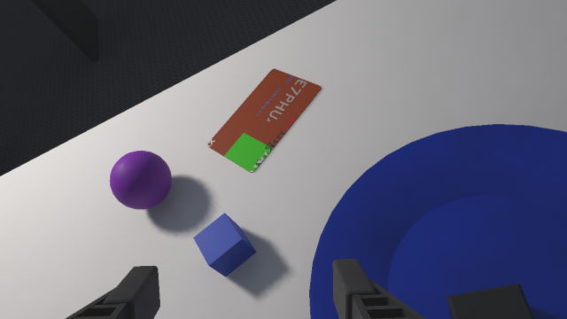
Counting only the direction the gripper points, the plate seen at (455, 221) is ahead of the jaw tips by 85 mm.
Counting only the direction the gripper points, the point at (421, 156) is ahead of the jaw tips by 107 mm.
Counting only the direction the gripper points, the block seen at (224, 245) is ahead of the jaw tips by 108 mm.
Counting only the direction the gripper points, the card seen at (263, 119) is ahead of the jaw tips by 191 mm.
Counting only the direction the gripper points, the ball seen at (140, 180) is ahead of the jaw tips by 149 mm.
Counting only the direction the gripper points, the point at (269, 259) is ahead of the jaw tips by 115 mm.
